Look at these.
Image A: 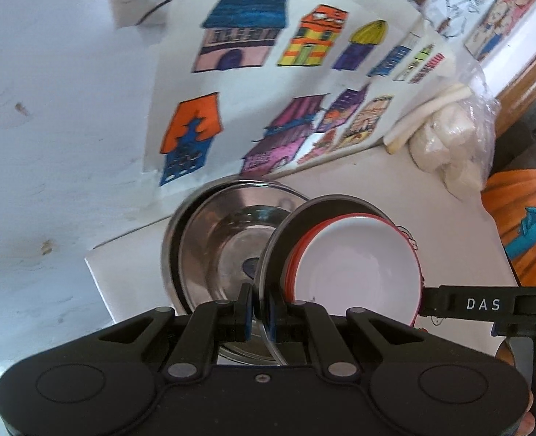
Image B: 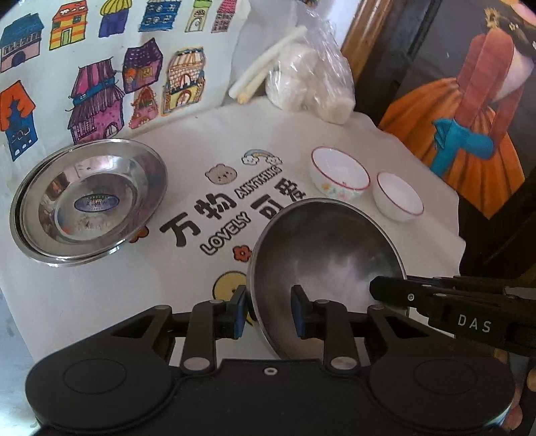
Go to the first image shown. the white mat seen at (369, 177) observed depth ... 38.5cm.
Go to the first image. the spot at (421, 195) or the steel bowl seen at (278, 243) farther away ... The spot at (421, 195).
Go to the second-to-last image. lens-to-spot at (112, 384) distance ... 4.6cm.
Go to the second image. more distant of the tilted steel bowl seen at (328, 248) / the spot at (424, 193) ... The spot at (424, 193).
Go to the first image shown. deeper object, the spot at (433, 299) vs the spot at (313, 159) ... The spot at (313, 159).
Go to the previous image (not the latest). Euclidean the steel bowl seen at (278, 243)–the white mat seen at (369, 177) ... 28.6cm.
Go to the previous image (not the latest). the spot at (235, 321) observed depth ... 9.7cm.
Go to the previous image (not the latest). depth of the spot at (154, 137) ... 14.4cm.
